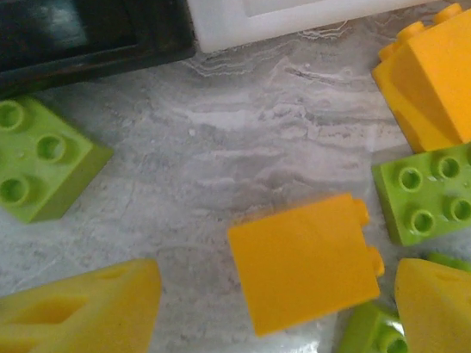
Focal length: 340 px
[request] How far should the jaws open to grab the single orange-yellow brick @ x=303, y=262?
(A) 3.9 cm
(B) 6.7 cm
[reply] (A)
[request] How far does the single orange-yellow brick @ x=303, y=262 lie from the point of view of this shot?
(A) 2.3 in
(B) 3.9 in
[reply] (B)
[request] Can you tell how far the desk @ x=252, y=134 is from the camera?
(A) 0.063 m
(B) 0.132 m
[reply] (B)
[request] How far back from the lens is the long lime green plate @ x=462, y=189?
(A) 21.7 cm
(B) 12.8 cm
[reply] (B)
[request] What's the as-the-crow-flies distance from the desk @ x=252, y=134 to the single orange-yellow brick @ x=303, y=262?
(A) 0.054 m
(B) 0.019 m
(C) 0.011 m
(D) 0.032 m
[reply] (A)
